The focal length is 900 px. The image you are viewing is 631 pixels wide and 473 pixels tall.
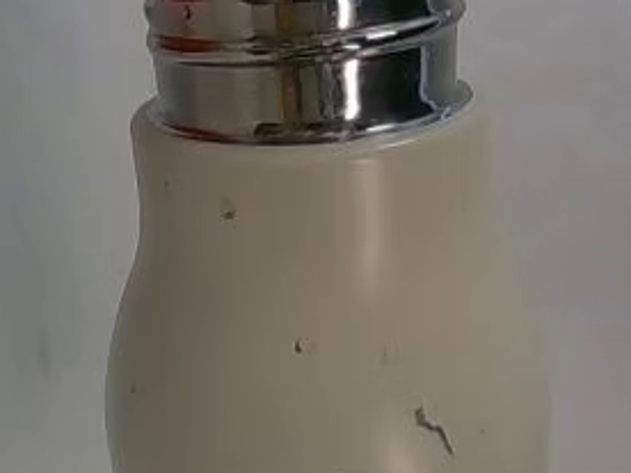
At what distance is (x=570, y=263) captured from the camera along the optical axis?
0.532 meters

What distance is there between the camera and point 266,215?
11.2 centimetres

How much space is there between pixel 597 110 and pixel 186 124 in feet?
1.516

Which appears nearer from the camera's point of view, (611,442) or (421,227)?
(421,227)

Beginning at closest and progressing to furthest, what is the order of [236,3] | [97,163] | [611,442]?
[236,3]
[97,163]
[611,442]

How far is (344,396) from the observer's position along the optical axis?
0.117m

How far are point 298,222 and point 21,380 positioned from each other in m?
0.243

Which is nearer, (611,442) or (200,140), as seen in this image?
(200,140)

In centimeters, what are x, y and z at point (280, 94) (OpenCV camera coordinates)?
(-0.4, -1.7, 10.9)

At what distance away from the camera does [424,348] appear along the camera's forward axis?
11.9 cm

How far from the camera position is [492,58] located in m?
0.543

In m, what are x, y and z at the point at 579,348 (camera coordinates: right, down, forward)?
(0.155, 0.066, 0.529)

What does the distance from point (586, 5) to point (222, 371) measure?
1.577 ft

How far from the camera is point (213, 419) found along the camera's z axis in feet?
0.398

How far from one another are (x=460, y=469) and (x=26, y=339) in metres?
0.241

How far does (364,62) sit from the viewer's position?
10.9 cm

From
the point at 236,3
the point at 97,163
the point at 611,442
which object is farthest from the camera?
the point at 611,442

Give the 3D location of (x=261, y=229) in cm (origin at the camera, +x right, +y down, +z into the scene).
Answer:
(-0.7, -0.1, 11.3)

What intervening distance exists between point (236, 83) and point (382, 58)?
18 mm

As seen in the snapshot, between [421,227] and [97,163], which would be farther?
[97,163]

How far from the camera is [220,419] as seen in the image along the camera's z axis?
0.121 metres

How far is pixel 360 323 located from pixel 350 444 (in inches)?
0.65

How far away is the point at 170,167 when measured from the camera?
0.384 ft
